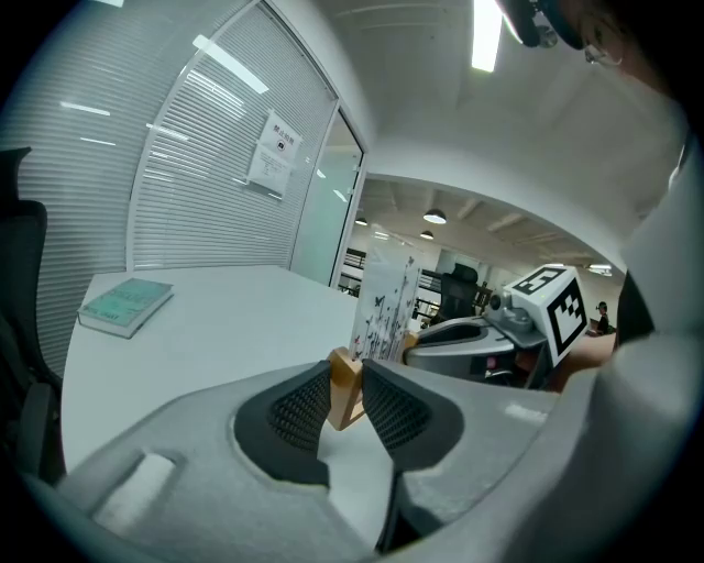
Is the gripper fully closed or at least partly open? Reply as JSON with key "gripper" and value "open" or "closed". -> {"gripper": "open"}
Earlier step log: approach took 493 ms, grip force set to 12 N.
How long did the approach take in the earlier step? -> 493 ms
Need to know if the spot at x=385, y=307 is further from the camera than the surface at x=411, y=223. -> No
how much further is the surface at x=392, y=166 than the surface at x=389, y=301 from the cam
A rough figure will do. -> That's about 192 cm.
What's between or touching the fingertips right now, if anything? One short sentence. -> A light wooden-looking piece is at the fingertips.
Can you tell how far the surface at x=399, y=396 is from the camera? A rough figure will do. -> I'd estimate 7 cm.
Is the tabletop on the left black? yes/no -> No, it's white.
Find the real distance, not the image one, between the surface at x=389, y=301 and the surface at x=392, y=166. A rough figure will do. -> ~256 cm
